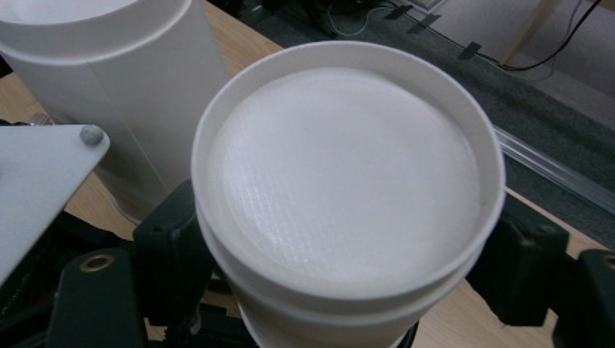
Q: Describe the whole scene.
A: A white cylindrical container with a raised rim is seen from above, between black gripper parts. Another white container stands behind it to the left on a light wood surface. A dark grey floor with a cable and strips of dark tape is visible in the background.
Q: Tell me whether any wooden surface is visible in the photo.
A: Yes, a light wood surface is visible.
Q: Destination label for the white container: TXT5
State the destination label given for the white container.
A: The destination label for the white container is TXT5.
Q: Estimate the distance from the camera to the spot at (351,164).
A: 0.065 m.
Q: i need the depth for the top white cup at (348,196)
A: 0.062 m.
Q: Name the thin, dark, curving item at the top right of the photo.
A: A black cable.
